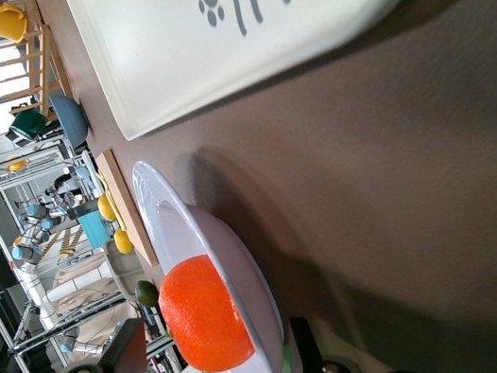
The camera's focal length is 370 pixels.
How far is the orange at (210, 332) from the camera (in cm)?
22.3
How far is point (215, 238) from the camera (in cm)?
18.2
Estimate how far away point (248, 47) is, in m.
0.132
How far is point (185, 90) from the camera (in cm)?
20.3
